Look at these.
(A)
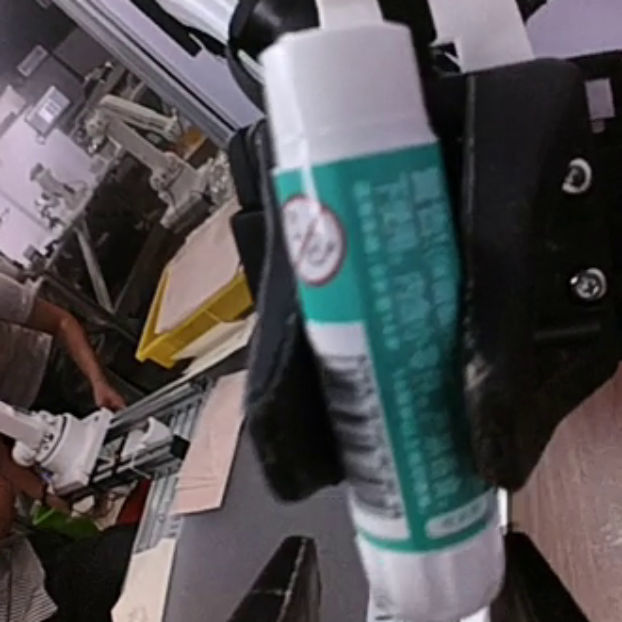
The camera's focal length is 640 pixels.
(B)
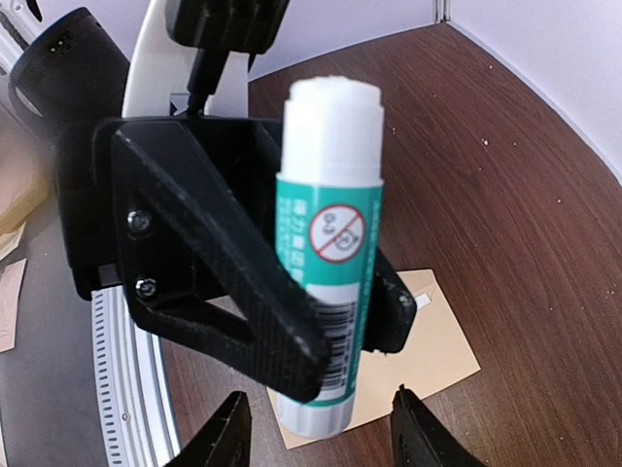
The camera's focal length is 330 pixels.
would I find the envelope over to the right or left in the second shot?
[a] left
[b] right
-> [b] right
